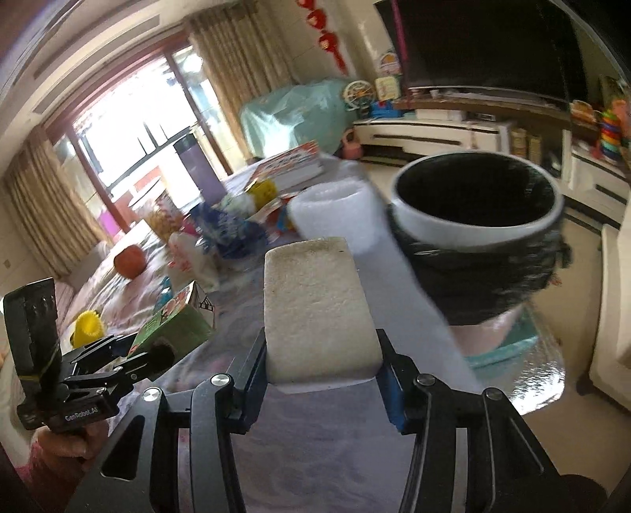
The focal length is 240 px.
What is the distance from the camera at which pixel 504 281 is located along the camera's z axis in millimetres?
154

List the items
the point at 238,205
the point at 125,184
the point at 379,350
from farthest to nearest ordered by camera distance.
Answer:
1. the point at 125,184
2. the point at 238,205
3. the point at 379,350

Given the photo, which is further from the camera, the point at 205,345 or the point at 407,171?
the point at 407,171

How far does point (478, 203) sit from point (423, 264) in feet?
0.584

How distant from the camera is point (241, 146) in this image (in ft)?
6.825

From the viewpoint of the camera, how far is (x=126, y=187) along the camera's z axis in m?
2.399

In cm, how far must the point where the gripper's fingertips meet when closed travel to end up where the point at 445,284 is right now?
12.3

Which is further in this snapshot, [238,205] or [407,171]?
[238,205]

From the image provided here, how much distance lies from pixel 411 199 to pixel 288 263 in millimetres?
204

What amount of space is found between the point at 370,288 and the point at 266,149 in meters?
2.104

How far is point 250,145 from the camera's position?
6.652 ft

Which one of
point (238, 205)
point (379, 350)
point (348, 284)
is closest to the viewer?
point (379, 350)

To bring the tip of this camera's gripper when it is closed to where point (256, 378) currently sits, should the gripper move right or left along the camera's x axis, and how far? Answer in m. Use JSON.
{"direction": "left", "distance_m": 0.026}

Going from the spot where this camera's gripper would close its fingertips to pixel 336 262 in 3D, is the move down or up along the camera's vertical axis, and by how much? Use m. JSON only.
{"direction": "up", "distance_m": 0.041}

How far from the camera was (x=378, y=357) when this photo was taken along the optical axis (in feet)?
0.325

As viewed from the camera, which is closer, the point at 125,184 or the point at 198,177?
the point at 198,177

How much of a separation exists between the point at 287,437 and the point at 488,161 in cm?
36.6

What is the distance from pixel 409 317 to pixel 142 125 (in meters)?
3.751

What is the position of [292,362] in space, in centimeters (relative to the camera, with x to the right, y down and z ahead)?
(-1.2, 3.9, 10.0)

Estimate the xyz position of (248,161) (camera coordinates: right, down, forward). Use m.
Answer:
(-0.722, -1.109, 2.205)

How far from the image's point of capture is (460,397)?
0.227 feet

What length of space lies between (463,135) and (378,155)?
760 millimetres

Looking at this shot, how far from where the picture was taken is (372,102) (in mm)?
1449

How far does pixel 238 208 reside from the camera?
1.050ft

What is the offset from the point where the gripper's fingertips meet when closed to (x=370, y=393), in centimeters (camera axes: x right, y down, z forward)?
(2.9, 3.8, 0.5)

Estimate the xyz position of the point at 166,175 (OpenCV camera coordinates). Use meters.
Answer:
(-2.160, -1.355, 2.722)

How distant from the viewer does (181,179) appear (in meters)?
2.872
